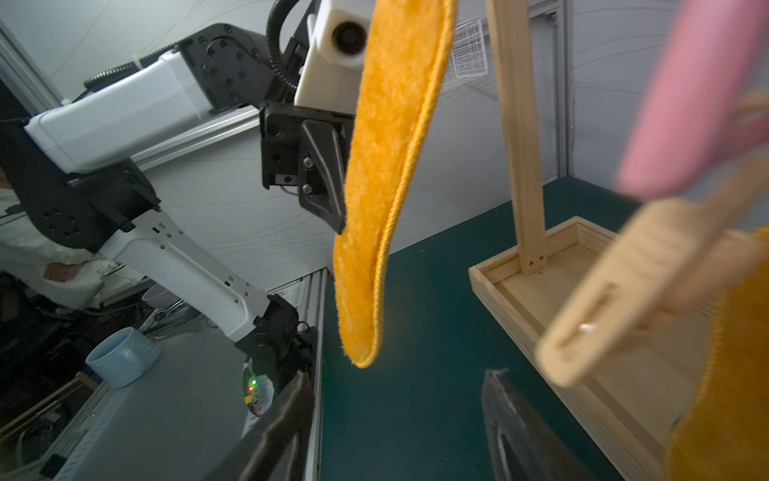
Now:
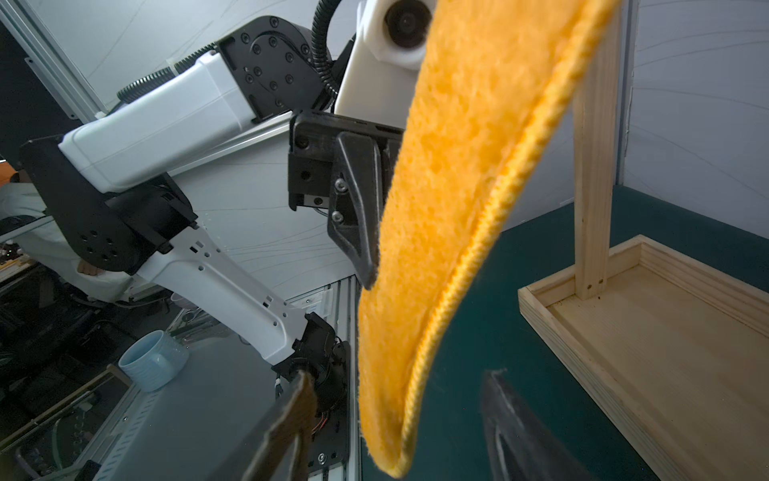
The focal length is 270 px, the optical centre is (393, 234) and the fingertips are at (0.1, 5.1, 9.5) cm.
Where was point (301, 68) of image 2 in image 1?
[253, 66]
